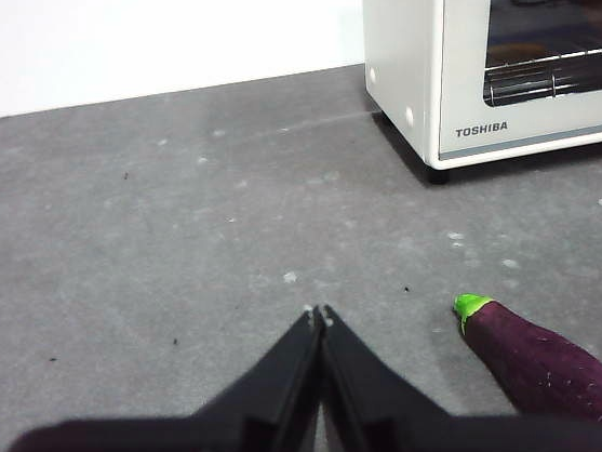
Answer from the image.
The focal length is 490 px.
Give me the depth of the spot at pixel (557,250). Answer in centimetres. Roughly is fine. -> 33 centimetres
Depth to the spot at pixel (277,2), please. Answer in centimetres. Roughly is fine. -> 69 centimetres
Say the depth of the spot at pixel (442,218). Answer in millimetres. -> 377 millimetres
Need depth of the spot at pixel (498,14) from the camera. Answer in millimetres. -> 328 millimetres
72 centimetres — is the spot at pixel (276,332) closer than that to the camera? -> Yes
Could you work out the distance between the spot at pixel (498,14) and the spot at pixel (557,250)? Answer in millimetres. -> 165 millimetres
